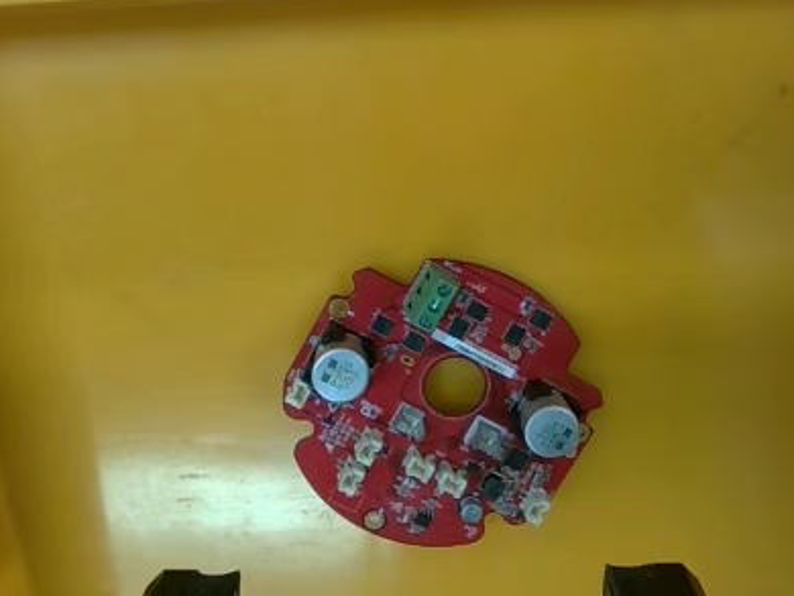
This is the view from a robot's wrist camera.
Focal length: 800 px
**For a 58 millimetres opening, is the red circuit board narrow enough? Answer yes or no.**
no

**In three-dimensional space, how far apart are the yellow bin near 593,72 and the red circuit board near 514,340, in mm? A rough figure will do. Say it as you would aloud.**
eighty-one millimetres

